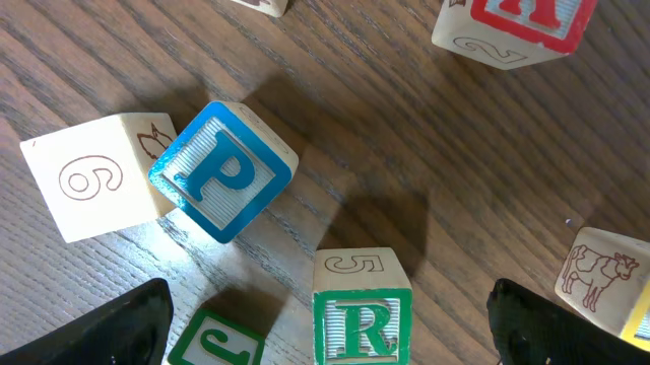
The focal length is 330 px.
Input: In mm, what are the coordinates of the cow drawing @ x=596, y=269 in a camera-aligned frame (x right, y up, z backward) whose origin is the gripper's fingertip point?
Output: (96, 3, -20)
